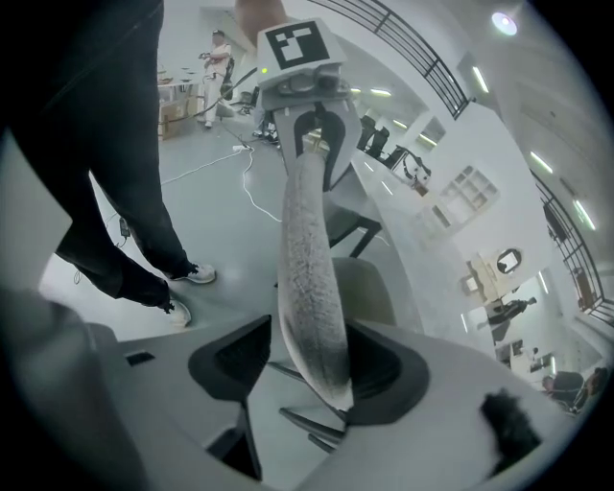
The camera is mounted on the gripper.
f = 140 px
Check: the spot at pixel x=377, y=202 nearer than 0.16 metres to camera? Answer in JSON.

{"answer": false}

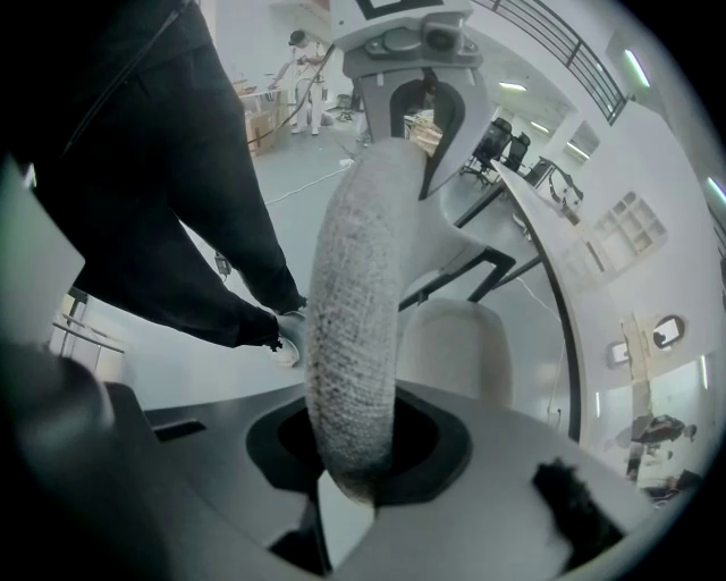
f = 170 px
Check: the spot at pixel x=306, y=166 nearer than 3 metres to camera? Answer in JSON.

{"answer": true}

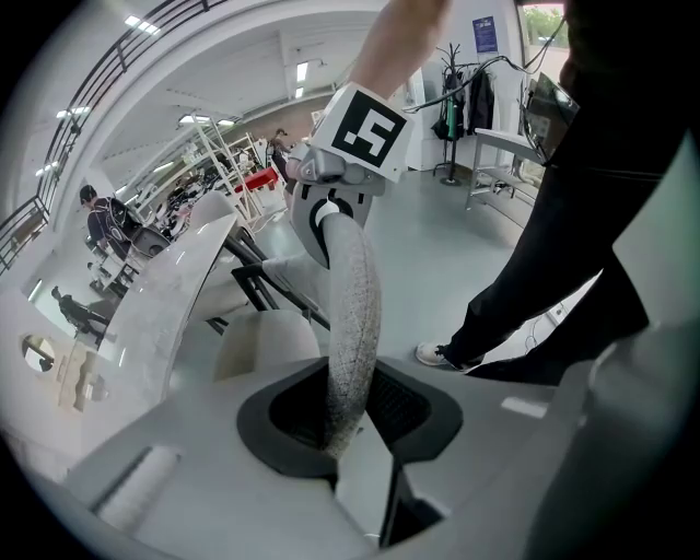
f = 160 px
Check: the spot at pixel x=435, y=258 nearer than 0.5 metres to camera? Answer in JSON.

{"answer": false}

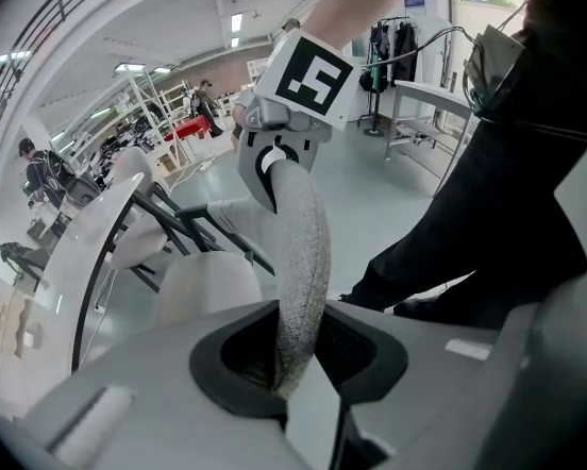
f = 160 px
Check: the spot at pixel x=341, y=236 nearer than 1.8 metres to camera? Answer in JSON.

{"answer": true}

